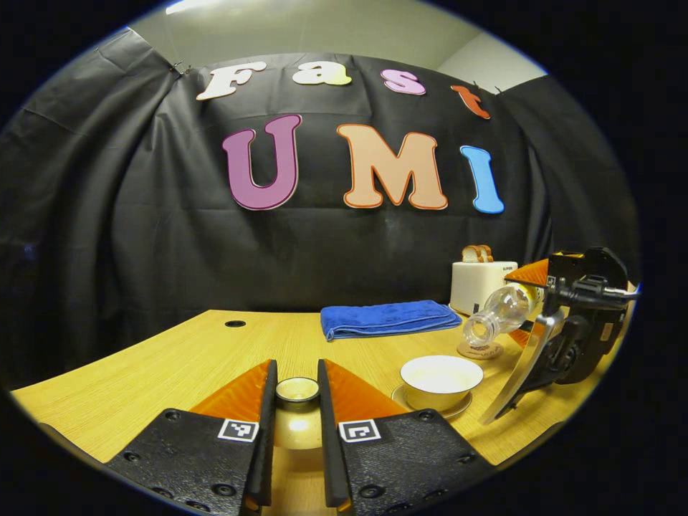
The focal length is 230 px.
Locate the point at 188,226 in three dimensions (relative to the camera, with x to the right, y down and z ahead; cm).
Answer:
(-43.6, -10.6, 53.6)

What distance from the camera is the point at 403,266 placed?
660 mm

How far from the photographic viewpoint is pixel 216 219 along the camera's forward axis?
0.571 metres

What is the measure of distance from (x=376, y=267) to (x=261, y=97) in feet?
2.526

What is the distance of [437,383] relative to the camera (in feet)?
0.569

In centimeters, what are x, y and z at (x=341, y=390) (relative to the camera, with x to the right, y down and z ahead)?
(0.2, 8.0, 10.4)

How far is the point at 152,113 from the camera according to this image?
393 millimetres

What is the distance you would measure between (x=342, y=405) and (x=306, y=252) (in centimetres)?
56.0

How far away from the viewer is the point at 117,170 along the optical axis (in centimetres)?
32.7

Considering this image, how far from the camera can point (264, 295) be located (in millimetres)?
624

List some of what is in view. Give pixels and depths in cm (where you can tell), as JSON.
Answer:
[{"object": "bottle", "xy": [497, 315]}, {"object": "round coaster", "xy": [479, 350], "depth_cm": 30.7}, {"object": "white toaster", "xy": [481, 283], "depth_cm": 48.3}, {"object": "open white teacup", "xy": [441, 378], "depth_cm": 18.2}, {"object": "wooden table", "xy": [163, 373], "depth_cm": 19.6}, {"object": "golden teacup lid", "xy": [298, 431]}]

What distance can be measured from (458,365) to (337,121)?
760 millimetres

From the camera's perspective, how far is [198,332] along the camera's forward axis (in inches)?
15.22

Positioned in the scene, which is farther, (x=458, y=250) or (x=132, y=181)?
(x=458, y=250)

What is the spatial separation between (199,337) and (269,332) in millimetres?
151

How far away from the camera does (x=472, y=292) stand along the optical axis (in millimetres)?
521

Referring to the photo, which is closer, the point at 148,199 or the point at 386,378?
the point at 386,378
